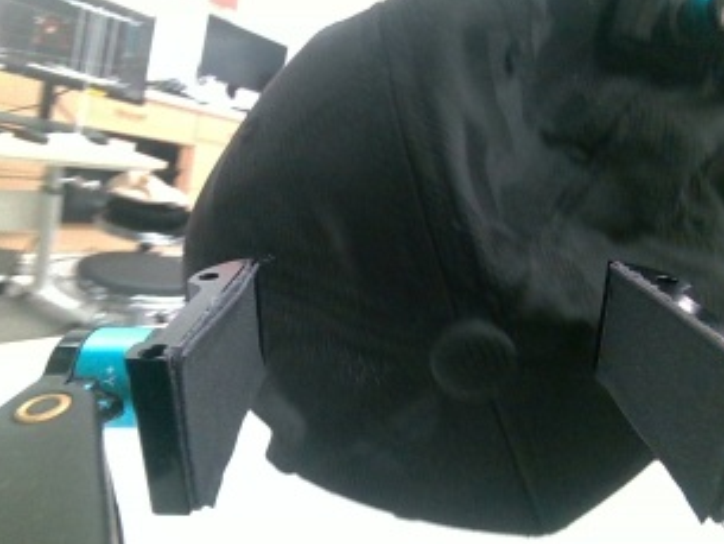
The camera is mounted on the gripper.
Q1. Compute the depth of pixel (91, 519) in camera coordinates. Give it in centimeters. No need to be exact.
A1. 5 cm.

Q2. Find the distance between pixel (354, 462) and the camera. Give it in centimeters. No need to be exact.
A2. 14 cm.

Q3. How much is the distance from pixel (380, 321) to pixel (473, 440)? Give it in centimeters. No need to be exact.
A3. 4 cm.

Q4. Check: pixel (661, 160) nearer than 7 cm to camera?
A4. No.

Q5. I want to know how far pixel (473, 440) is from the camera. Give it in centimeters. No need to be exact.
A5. 12 cm.

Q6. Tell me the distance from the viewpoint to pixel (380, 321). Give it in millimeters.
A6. 113 mm.

